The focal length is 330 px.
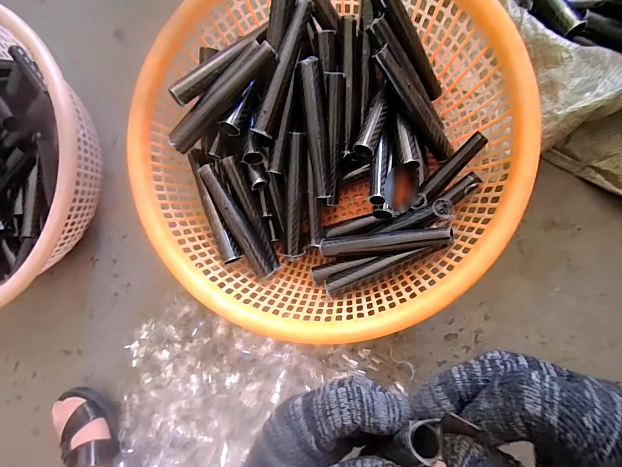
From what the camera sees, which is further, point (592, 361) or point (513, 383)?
point (592, 361)

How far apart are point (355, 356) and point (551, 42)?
424 mm

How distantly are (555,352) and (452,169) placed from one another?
27.0 centimetres

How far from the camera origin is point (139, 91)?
0.358 meters

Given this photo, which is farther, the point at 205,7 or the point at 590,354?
the point at 590,354

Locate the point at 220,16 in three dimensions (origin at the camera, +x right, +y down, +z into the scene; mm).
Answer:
(-102, -246, 377)

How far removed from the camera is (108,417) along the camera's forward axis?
0.482 meters

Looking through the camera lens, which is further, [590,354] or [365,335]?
[590,354]

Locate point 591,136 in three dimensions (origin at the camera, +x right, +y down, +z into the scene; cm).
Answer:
(32.6, -11.2, 38.6)

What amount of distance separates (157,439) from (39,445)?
26.7cm

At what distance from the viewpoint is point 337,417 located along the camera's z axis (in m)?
0.183

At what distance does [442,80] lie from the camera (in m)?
0.397

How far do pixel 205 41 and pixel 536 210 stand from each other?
45.1 centimetres

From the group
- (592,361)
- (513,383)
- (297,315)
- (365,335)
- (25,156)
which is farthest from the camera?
(25,156)

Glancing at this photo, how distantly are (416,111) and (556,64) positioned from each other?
0.145m

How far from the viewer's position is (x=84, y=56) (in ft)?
1.669

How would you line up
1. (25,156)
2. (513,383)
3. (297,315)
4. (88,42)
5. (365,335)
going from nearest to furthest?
(513,383) → (365,335) → (297,315) → (25,156) → (88,42)

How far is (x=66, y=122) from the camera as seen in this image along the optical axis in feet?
1.235

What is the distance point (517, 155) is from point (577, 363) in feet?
0.951

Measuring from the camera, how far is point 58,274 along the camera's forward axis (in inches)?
20.61

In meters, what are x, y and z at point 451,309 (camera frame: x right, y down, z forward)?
(0.183, 0.099, 0.432)

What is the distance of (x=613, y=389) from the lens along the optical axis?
14.7cm

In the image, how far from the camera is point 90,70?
50.9 centimetres
